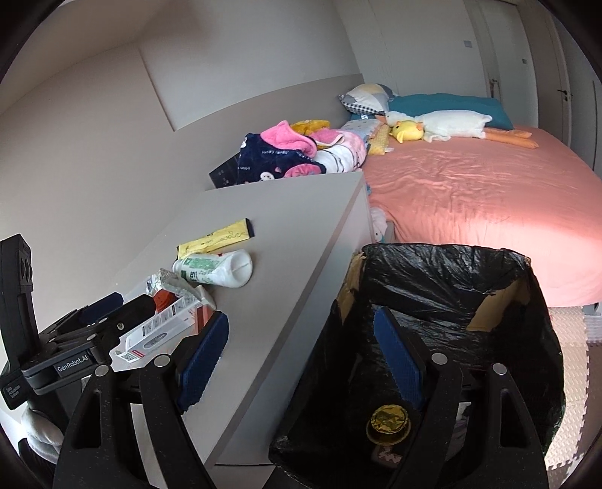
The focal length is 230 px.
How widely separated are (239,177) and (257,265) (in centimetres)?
52.0

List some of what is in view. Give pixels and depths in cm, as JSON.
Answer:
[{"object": "black plastic bag", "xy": [444, 278], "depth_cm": 34.3}, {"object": "pink bed", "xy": [488, 195], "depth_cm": 65.0}]

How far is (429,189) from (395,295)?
1.928ft

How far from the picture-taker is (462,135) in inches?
41.56

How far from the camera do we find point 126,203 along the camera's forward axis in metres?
0.451

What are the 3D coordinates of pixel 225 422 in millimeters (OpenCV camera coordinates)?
(-67, 149, 156)

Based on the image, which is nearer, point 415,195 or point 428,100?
point 415,195

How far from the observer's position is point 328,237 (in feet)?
0.983

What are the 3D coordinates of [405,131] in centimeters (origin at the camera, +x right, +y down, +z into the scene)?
(63.5, -74.2, 116.3)

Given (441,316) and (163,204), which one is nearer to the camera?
(441,316)

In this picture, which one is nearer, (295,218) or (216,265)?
(216,265)

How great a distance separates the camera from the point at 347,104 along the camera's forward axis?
1.514 m

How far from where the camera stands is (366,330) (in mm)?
432

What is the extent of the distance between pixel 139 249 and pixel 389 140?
1.430 m

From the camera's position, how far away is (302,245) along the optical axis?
0.305 metres

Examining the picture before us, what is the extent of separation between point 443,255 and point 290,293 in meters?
0.266

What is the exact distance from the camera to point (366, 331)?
432mm

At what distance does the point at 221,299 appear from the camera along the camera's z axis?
27.5 cm
